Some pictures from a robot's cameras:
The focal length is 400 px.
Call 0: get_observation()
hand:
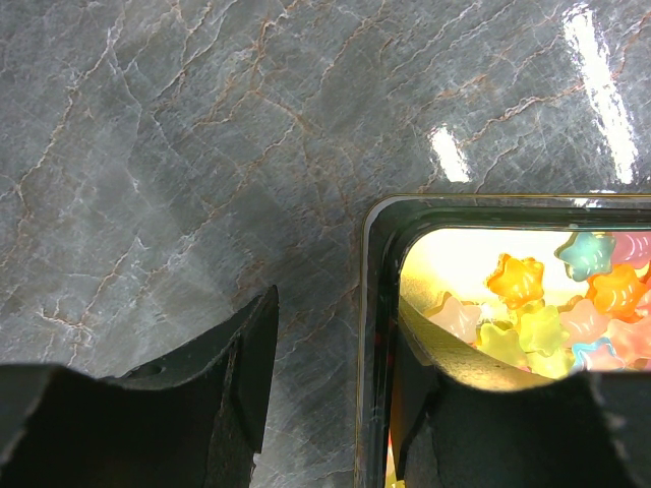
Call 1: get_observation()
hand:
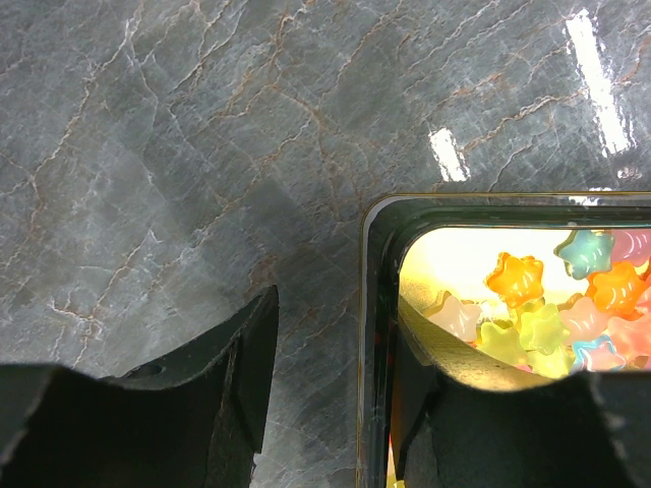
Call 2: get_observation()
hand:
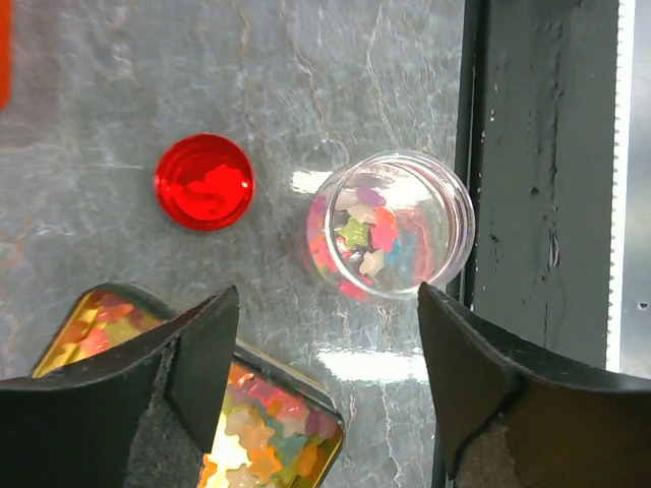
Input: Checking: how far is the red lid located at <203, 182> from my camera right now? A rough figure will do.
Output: 0.27 meters.
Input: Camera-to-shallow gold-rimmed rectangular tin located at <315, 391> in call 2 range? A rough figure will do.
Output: 0.26 meters.
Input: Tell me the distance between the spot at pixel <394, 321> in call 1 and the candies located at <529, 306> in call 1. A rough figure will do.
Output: 0.08 meters.
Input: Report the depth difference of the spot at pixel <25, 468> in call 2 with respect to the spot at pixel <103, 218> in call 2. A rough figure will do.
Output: -0.22 meters.
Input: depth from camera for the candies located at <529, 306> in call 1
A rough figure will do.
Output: 0.16 meters.
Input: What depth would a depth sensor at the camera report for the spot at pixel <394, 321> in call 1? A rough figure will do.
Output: 0.11 meters.
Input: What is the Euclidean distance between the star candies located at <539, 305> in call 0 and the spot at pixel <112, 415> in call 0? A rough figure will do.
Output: 0.16 meters.
